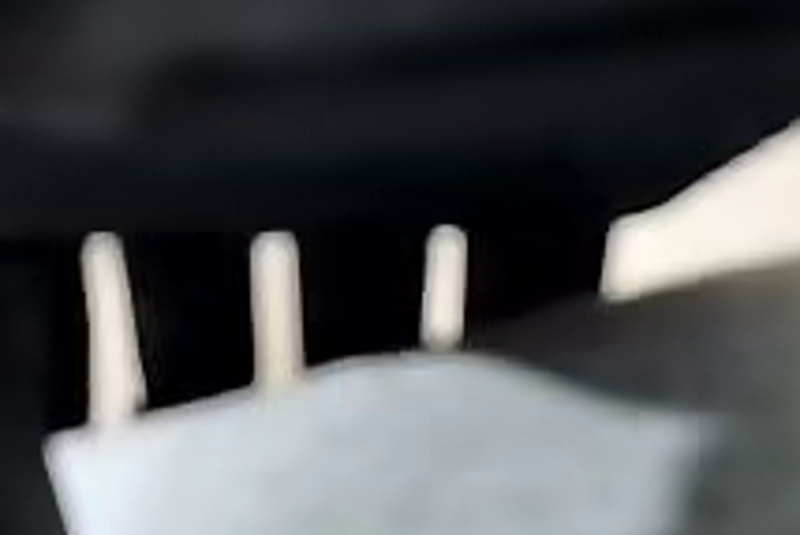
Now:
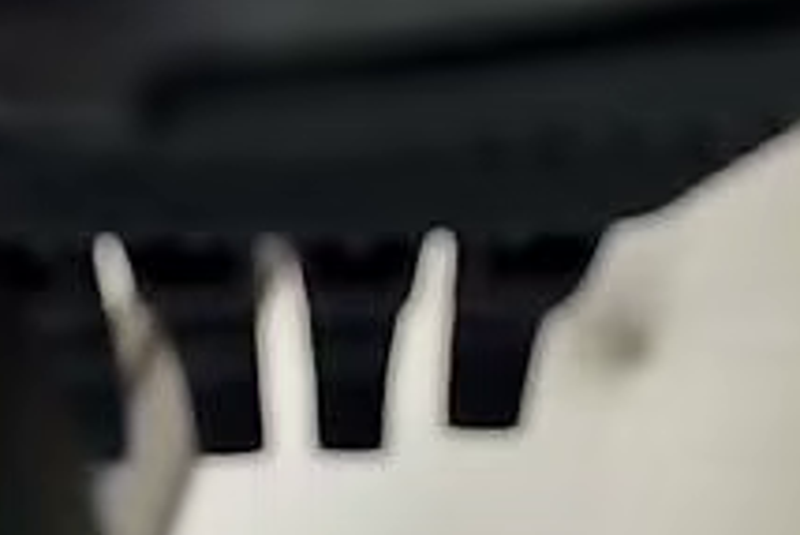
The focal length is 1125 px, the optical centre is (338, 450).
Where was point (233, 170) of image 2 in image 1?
on the gripper
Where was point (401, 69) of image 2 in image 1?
on the gripper
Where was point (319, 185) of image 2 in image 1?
on the gripper
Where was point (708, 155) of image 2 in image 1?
on the gripper
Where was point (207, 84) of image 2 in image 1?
on the gripper
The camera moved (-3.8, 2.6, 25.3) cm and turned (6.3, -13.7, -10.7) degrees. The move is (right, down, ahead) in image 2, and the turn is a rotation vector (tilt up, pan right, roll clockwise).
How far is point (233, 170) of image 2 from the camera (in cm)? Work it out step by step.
Same point in image 1: it moves with the camera, so can't triangulate
Estimated depth ≈ 6.7 cm
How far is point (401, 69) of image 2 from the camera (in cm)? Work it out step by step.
Same point in image 1: it moves with the camera, so can't triangulate
Estimated depth ≈ 5.7 cm
